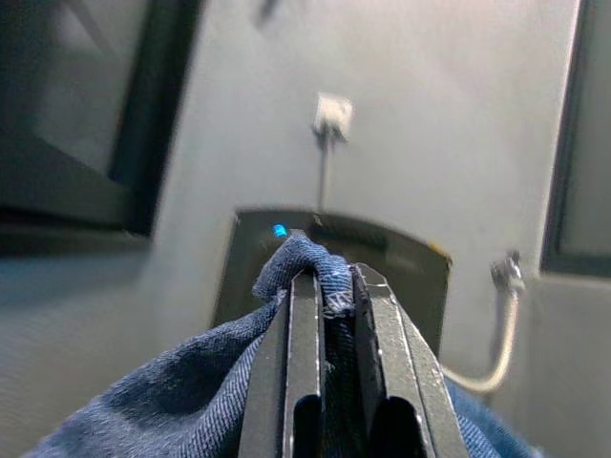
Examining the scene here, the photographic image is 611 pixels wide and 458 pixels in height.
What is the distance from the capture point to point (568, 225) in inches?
38.72

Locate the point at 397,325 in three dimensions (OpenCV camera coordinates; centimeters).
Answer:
(1.9, 2.1, 8.3)

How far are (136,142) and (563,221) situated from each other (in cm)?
103.7

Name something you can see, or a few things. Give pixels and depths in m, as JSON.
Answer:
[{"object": "denim", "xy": [325, 278], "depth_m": 0.100}]

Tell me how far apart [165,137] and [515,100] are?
0.845 metres

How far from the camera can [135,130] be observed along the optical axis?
77.7cm

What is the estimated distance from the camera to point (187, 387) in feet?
0.386

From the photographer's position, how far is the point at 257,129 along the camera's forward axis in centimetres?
87.1

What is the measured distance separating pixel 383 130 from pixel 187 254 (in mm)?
528

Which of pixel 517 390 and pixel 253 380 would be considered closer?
pixel 253 380

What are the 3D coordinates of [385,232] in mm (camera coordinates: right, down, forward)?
(148, 9, 761)

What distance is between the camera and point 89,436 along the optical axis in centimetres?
11.3

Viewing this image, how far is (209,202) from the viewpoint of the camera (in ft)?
2.791

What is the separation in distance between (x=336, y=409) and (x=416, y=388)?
2.4 cm

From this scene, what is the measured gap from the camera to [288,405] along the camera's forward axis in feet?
0.216

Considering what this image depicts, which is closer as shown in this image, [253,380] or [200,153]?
[253,380]

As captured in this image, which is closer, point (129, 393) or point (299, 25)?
point (129, 393)

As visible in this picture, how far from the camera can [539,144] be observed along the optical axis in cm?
99.0
